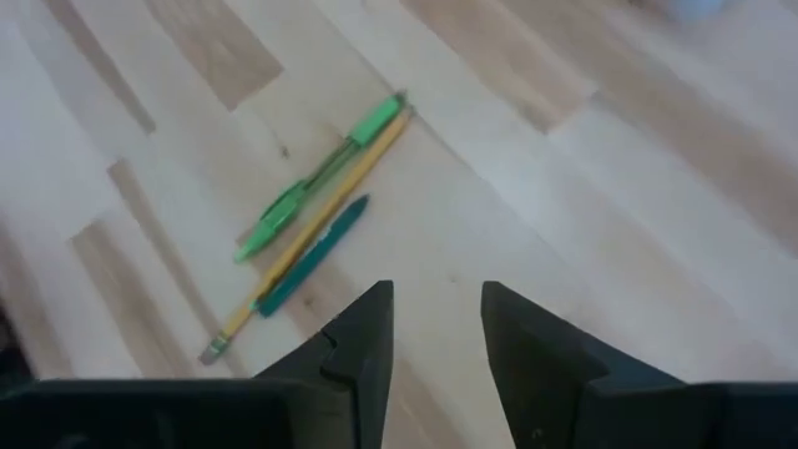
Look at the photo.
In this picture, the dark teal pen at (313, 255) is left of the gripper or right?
left
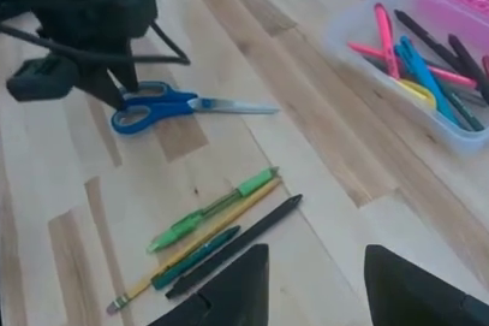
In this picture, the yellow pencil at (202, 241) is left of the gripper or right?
left
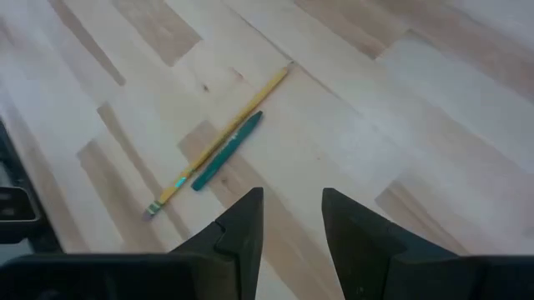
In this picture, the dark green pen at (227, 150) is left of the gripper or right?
left
